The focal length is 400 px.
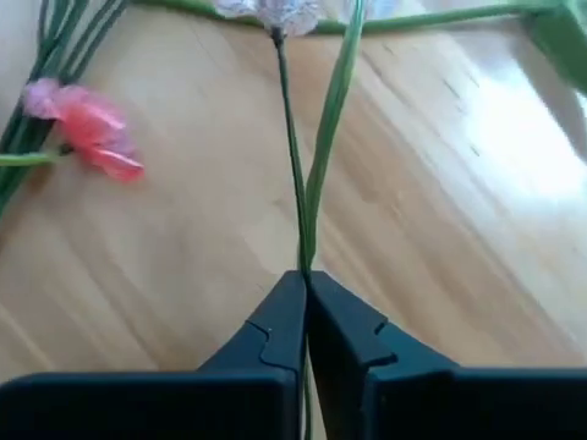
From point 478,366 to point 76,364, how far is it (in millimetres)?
132

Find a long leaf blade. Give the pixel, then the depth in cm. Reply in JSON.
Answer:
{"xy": [332, 122], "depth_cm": 15.3}

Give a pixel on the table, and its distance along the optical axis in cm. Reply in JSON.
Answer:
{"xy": [168, 262], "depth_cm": 12.3}

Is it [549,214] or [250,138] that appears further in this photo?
[549,214]

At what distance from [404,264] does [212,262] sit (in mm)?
68

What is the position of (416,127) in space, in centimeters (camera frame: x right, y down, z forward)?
(5.0, -3.8, 16.4)

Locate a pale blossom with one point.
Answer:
[270,14]

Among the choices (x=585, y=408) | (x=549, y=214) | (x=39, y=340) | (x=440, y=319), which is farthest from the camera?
(x=549, y=214)

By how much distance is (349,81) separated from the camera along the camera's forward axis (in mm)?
159

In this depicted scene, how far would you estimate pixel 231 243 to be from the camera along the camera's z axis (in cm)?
13.0

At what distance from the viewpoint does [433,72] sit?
17.5cm

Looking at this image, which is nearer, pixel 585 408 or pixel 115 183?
pixel 585 408

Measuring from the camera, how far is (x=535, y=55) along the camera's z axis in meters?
0.194

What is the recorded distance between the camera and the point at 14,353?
0.105 metres

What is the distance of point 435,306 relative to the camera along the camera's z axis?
0.143 m

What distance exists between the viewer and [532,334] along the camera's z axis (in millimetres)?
149

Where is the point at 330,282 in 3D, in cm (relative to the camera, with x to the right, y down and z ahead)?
(0.9, 1.5, 9.8)

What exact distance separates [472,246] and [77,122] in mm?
144

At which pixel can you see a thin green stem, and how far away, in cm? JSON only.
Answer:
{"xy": [294, 160], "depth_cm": 14.4}

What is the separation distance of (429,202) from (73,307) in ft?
0.420

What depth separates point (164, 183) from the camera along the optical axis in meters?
0.130
